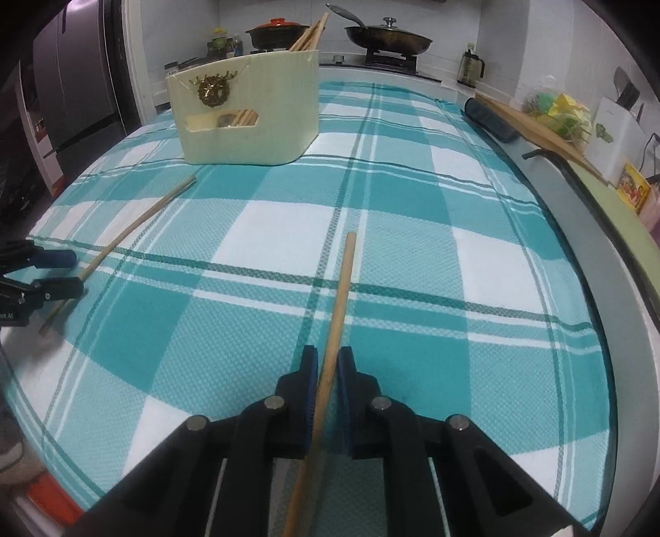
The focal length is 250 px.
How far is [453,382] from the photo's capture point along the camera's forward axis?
11.8 centimetres

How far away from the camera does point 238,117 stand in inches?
7.99

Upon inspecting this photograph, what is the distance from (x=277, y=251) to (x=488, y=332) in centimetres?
15.1

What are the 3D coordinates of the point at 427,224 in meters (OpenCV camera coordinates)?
(0.084, -0.050, 0.191)

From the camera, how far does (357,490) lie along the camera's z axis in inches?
3.45

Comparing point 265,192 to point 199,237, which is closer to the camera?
point 199,237

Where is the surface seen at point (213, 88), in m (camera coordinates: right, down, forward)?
(-0.109, -0.191, 0.172)

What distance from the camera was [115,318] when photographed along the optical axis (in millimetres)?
135

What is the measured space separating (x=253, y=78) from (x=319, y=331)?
0.734ft

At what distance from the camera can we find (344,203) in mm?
206

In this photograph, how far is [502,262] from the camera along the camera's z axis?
0.557 ft

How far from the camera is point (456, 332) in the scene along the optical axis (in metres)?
0.136

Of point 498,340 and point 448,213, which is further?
point 448,213

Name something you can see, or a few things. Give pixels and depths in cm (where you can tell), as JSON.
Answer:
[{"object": "pan", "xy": [388, 39]}, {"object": "cutting board", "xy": [531, 124]}, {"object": "dark roll", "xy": [488, 119], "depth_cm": 33.3}, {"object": "red-lidded pot", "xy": [279, 31]}]

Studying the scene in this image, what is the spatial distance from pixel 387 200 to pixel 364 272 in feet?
0.282

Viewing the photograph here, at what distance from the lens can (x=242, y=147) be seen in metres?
0.231

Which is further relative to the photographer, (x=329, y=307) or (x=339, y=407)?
(x=329, y=307)

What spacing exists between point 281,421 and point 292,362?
0.055 metres
